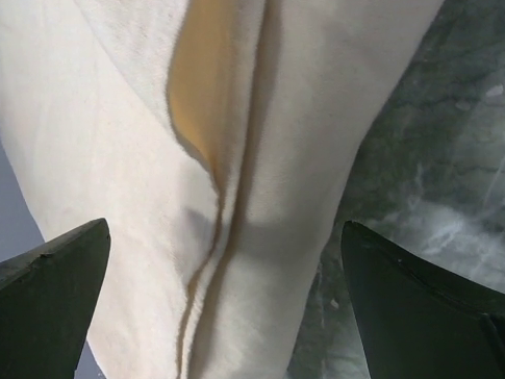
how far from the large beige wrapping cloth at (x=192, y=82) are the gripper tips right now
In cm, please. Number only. 6.4
